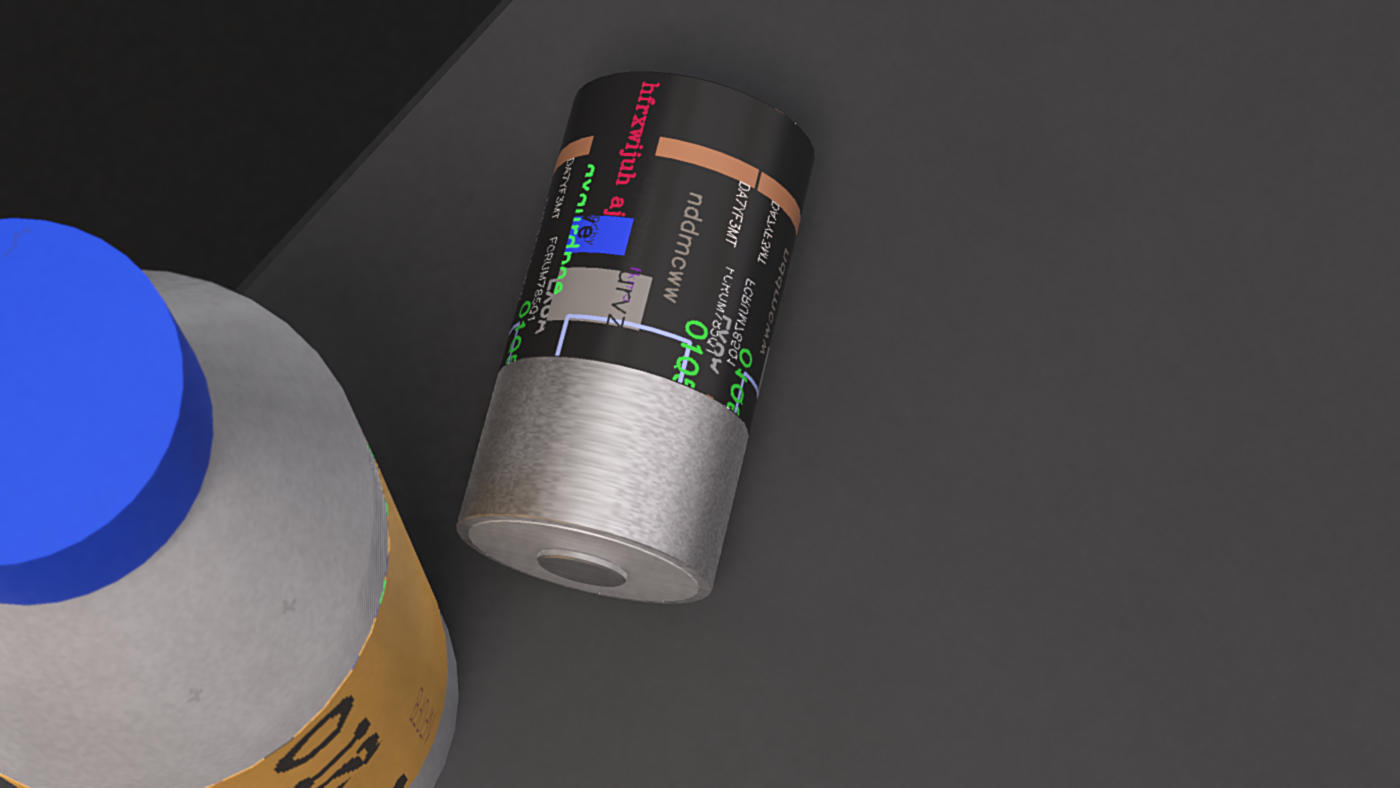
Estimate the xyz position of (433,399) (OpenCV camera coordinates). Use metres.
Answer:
(-0.036, 0.001, 0.332)

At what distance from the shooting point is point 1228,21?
350mm

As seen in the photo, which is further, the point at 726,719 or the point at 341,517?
the point at 726,719

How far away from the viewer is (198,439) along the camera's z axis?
0.207 meters

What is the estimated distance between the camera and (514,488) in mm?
296

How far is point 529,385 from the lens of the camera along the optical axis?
0.989 feet

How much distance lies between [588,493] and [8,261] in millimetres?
102

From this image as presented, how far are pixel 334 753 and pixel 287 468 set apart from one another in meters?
0.046

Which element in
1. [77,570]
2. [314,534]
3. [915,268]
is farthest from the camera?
[915,268]

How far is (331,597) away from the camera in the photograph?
23.1 centimetres

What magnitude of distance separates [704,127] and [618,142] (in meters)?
0.011

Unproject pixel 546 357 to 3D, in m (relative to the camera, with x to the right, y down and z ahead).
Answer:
(-0.019, -0.004, 0.302)

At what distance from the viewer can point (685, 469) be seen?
29.8 centimetres

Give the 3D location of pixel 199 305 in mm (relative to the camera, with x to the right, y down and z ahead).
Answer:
(-47, -8, 232)

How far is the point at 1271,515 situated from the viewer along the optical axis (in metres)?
0.326

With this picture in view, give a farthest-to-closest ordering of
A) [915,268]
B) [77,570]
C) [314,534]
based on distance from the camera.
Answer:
1. [915,268]
2. [314,534]
3. [77,570]

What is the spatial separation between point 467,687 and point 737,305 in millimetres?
62

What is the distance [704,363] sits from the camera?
30.2 cm

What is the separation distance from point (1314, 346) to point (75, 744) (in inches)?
7.19

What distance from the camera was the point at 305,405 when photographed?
232 mm

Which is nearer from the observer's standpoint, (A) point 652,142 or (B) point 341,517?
(B) point 341,517

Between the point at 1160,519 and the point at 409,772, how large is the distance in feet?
0.345

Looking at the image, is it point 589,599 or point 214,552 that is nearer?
point 214,552
